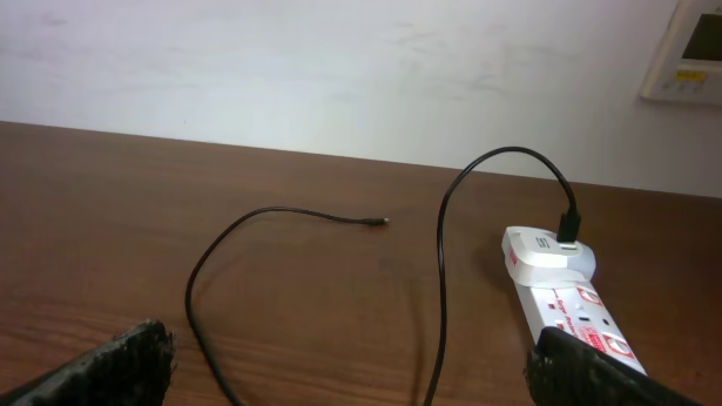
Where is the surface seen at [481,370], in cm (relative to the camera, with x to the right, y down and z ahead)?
(9.2, 12.8, 29.2)

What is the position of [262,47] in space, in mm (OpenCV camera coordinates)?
(-145, -229, 556)

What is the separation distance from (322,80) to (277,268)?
1.037 ft

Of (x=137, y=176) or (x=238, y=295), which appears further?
(x=137, y=176)

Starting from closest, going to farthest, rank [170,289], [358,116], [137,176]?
[170,289] < [137,176] < [358,116]

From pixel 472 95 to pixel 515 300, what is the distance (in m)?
0.319

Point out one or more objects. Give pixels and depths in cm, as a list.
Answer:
- wall panel (693, 46): 49.3 cm

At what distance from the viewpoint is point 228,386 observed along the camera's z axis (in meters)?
0.262

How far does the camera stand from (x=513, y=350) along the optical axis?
0.311 metres

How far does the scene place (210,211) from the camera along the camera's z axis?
456 millimetres

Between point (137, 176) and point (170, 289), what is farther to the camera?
point (137, 176)

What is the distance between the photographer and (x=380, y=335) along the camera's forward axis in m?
0.315

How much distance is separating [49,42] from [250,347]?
613mm

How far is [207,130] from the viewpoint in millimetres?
629

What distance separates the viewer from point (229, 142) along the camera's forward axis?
0.635 meters

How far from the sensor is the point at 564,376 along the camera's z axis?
82 mm

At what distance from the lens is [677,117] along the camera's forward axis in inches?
21.44

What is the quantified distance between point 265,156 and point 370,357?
40.3 centimetres
